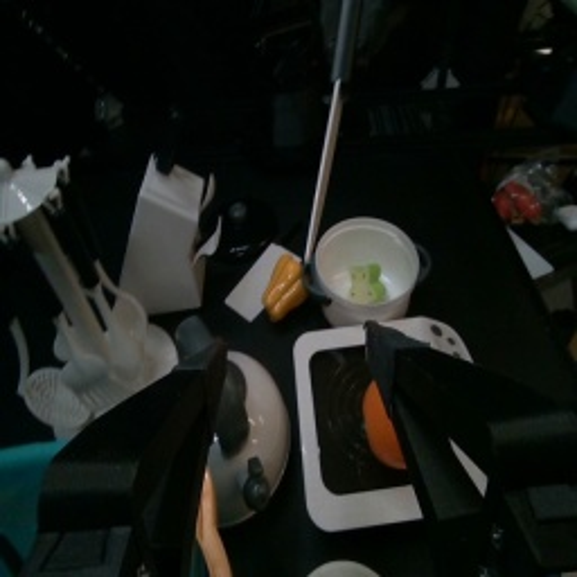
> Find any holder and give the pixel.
x=167, y=228
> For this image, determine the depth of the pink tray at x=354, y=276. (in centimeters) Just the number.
No pink tray in this image
